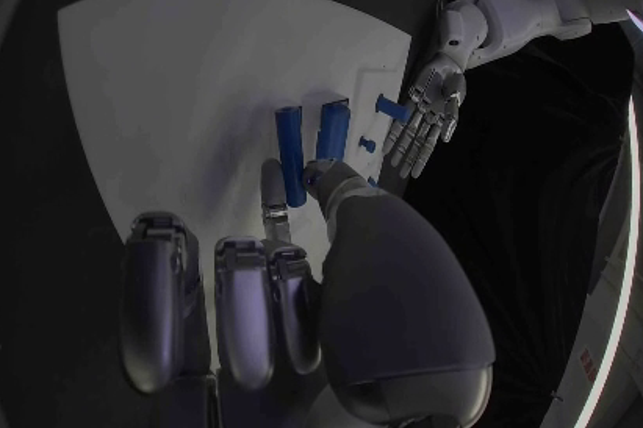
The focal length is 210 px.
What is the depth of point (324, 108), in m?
0.155
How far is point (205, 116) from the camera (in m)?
0.101
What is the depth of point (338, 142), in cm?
17.1
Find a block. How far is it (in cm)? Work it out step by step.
Pixel: (334, 128)
Edge pixels: (320, 127), (348, 131)
Apparent size = √((348 − 320)² + (131 − 127)²) = 28 px
Actual size ≈ 2.3 cm
Distance = focal length × actual size / apparent size = 210 × 2.3 / 28 = 17.2 cm
